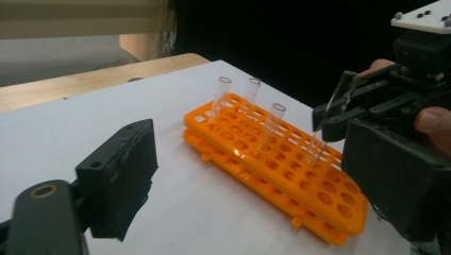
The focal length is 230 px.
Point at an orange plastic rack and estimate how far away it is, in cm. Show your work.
Pixel: (314, 192)
Endpoints: (202, 106), (363, 224)
Size in the image = √((363 - 202)² + (224 - 106)²) = 200 px
True size ≈ 24.2 cm
Distance = focal length · true size / size in the image = 230 · 24.2 / 200 = 27.8 cm
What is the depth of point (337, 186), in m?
0.272
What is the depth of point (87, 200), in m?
0.066
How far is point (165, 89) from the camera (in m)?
0.446
